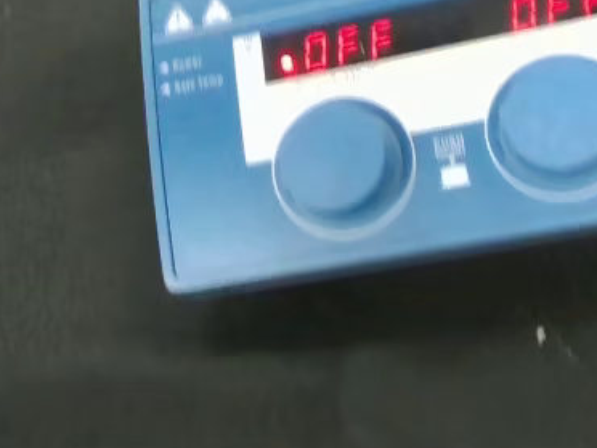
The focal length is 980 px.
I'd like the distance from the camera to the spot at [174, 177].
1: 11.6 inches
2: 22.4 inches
1: 11.6 inches
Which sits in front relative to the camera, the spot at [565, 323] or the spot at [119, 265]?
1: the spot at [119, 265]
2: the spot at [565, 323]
2: the spot at [565, 323]
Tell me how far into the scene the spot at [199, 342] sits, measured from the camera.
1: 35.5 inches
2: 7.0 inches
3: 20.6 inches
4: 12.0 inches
4: 12.0 inches
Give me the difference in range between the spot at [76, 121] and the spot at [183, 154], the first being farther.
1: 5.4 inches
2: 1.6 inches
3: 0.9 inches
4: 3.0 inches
4: 3.0 inches
